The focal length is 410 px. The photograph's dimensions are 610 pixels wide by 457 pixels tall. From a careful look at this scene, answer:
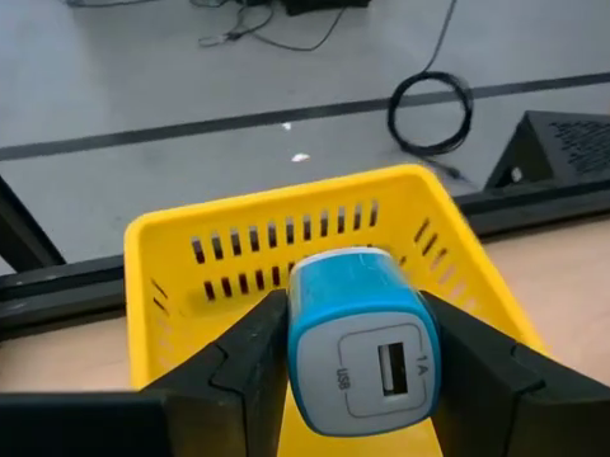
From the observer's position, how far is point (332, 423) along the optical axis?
78 mm

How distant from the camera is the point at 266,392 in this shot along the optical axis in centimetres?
7.2

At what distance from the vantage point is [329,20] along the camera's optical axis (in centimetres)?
193.4

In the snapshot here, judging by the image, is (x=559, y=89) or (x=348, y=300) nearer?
(x=348, y=300)

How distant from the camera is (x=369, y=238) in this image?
163 millimetres

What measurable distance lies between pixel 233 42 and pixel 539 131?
144.9 cm

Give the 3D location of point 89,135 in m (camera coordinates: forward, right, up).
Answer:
(1.416, -0.739, 0.320)

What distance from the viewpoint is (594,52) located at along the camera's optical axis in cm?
185.1

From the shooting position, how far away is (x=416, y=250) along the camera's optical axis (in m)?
0.155

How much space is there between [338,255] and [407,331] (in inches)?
1.10

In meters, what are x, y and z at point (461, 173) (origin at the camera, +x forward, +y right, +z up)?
(1.365, 0.523, 0.184)

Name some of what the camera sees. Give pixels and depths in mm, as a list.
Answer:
- yellow tray [217, 229]: 142 mm

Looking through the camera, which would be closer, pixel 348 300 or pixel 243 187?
pixel 348 300

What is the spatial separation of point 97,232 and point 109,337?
114.2 cm

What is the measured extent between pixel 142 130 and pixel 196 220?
4.738 feet

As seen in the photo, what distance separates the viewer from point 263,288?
16.8cm

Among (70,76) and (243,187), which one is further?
(70,76)

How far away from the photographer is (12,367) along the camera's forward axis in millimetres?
161
